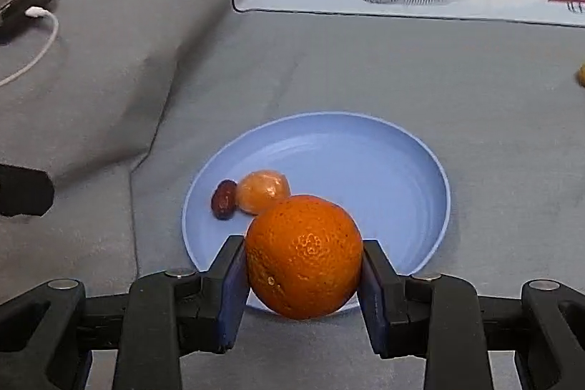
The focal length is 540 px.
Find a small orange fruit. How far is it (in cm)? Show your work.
Position in the image: (302, 245)
Edges: (303, 195), (303, 318)
Size in the image = 318 − 195 = 123 px
Real size ≈ 3.1 cm
Distance from the camera = focal length × real size / size in the image = 540 × 3.1 / 123 = 13.6 cm
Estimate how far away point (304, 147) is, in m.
0.46
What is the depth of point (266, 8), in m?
0.67
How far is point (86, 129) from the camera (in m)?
0.40
